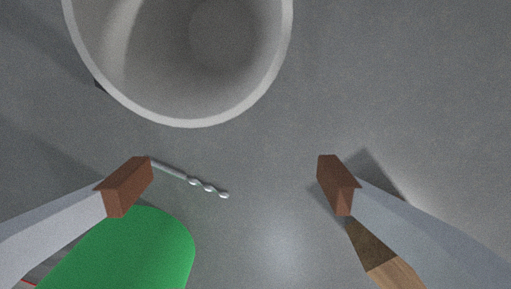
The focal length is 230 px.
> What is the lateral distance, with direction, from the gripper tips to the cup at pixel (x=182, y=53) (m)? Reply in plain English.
In the left-right direction, the cup at pixel (x=182, y=53) is displaced from the claw by 0.030 m to the left.
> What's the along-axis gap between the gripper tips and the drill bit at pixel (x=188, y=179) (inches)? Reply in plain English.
Along the gripper's pointing direction, the drill bit at pixel (x=188, y=179) lies ahead of the fingertips by 1.7 in.
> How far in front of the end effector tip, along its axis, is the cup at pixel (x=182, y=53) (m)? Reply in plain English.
The remaining forward travel before the fingers are even with the cup at pixel (x=182, y=53) is 0.025 m.
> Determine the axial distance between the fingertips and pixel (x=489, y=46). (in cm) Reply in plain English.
Only counting the approach direction, pixel (x=489, y=46) is forward of the fingertip plane by 3.9 cm.
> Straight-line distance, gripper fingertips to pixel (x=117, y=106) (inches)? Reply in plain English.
From the end effector fingertips to pixel (x=117, y=106) it is 4.0 in.
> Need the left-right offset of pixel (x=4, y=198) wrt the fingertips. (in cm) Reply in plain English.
The lateral move that lines the hand up with pixel (x=4, y=198) is 20.3 cm to the left.
